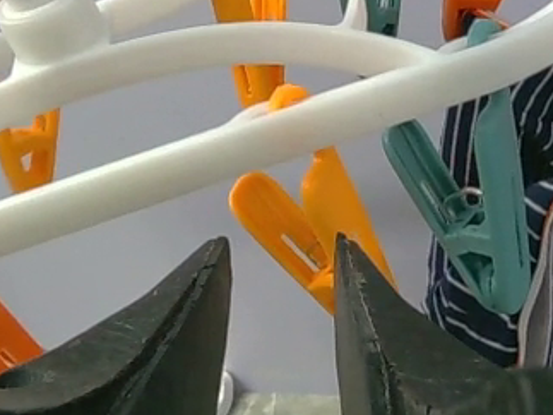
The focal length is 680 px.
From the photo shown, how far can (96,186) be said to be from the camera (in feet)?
0.42

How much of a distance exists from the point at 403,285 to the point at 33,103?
39.8 centimetres

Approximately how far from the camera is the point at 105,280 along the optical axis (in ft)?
1.97

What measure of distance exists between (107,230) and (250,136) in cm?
45.8

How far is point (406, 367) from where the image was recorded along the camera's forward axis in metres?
0.08

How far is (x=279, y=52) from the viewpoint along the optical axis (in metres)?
0.14

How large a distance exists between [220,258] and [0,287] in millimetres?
568

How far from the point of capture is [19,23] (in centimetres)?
13.9

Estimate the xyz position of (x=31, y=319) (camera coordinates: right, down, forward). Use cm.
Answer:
(-23.7, 10.8, 66.5)

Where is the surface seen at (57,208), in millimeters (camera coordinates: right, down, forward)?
(-41, 0, 128)

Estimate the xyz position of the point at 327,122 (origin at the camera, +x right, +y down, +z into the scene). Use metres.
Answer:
(0.010, -0.017, 0.132)

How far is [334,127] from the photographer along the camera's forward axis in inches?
5.21

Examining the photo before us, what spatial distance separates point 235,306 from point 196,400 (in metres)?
0.46

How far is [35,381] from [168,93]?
400 millimetres

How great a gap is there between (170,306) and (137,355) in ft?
0.07

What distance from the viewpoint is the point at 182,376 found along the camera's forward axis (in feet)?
0.35

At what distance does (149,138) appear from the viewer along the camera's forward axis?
482mm

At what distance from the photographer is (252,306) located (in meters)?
0.57
